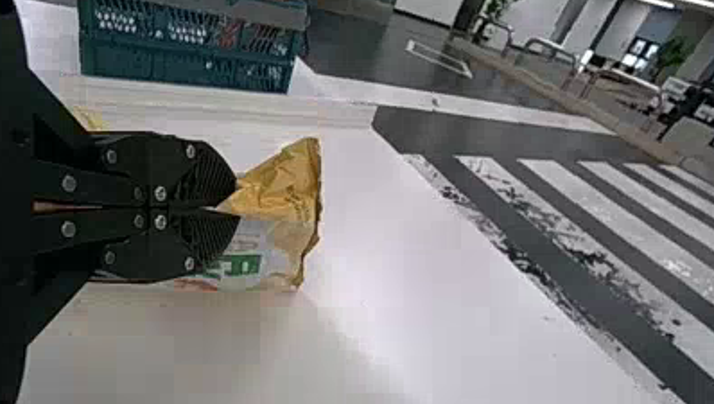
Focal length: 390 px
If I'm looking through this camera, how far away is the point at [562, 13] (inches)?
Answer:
about 424.6 in
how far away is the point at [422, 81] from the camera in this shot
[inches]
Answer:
about 176.5 in
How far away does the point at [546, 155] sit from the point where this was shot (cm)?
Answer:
about 359.3 cm
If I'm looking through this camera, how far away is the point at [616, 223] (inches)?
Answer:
about 108.4 in
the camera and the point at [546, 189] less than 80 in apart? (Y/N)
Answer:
N
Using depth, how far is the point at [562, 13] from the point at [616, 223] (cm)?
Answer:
about 1043.5 cm
